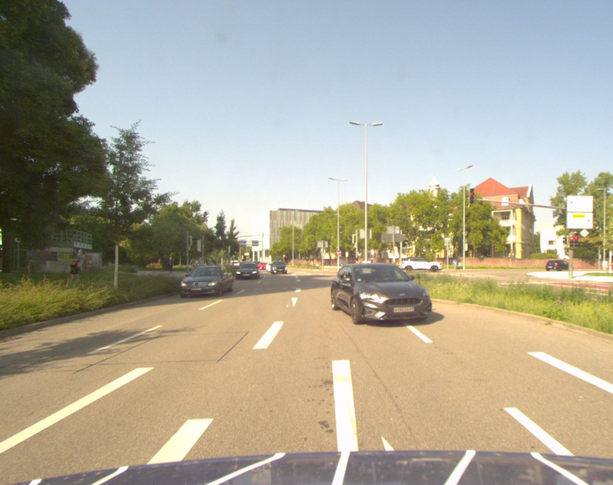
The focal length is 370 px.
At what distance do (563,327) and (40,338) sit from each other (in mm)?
11855

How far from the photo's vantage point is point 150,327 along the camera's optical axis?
33.7ft

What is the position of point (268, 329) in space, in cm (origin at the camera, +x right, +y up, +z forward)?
(-86, -215, 913)

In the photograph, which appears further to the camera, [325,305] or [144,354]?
[325,305]

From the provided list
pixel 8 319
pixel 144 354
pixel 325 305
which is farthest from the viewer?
pixel 325 305

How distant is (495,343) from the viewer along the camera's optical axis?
21.6 ft

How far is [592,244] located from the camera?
72.7m

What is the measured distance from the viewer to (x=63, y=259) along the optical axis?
27.7 m

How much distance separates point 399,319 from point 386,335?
2.06 metres

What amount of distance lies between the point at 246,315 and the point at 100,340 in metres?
4.04

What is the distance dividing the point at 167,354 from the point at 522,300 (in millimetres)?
8695

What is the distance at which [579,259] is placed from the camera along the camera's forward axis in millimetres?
73012

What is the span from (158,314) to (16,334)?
389 cm

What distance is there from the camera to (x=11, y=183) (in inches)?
663

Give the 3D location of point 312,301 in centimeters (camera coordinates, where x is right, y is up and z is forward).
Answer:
(35, -237, 1456)

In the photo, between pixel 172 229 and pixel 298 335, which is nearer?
pixel 298 335

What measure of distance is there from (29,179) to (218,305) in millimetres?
10711

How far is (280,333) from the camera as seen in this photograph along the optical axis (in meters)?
8.46

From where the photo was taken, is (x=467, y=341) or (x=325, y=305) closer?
(x=467, y=341)

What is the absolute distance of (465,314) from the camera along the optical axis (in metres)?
10.1

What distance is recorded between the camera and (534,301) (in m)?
8.86

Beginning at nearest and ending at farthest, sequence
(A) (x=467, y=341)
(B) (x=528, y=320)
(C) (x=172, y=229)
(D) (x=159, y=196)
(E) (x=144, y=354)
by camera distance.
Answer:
(A) (x=467, y=341), (E) (x=144, y=354), (B) (x=528, y=320), (D) (x=159, y=196), (C) (x=172, y=229)

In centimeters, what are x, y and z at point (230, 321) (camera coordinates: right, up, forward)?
(-205, -225, 1061)
